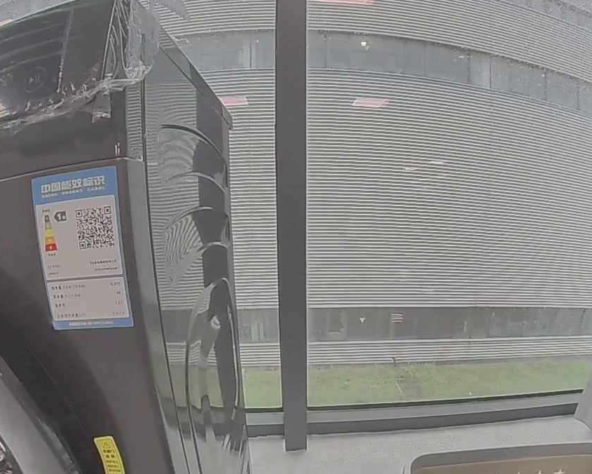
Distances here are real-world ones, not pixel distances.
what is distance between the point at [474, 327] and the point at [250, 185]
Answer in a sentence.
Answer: The distance of the point at [474, 327] from the point at [250, 185] is about 80.7 cm.
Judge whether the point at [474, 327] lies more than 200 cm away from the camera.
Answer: No.
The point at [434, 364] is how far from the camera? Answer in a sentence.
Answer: From where the picture was taken, the point at [434, 364] is about 108.3 cm away.
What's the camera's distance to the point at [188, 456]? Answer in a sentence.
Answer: By my estimate, the point at [188, 456] is 28.4 cm from the camera.
